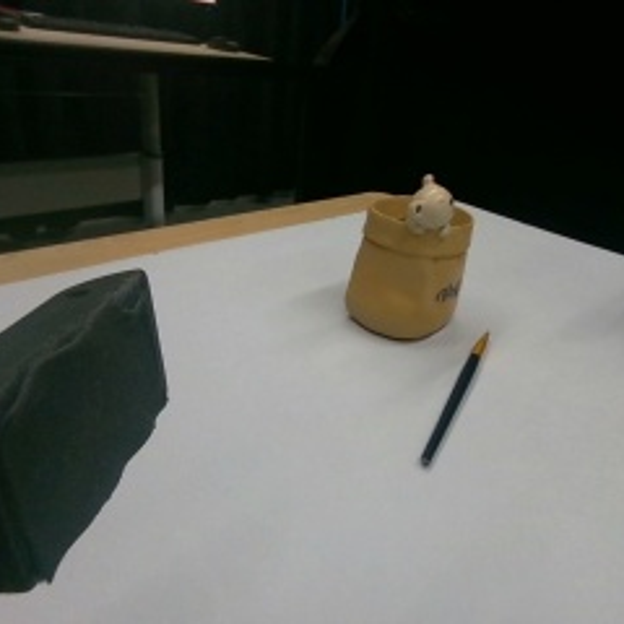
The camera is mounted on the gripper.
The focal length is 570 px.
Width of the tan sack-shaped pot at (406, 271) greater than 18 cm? no
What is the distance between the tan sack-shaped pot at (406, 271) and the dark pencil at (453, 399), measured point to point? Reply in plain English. My estimate is 8.8 cm.
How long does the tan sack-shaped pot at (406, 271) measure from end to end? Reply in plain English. Around 10.6 cm long.
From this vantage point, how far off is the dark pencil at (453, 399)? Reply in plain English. Approximately 31.6 cm.
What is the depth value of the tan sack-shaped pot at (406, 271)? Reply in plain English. The camera is 35.6 cm from the tan sack-shaped pot at (406, 271).
